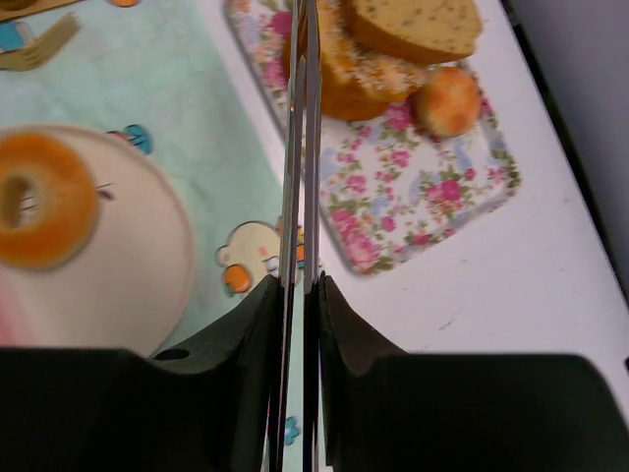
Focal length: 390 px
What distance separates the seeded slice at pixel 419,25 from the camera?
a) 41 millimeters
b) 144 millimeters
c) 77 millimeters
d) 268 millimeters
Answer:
d
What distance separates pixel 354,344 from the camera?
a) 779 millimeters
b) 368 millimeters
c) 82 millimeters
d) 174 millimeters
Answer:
c
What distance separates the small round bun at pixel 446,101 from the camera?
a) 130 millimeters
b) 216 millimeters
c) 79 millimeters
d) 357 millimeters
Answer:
d
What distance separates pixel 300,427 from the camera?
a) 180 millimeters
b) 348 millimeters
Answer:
b
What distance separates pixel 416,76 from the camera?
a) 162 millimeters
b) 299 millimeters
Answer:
b
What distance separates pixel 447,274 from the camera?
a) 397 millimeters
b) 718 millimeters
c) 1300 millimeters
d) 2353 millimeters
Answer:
a
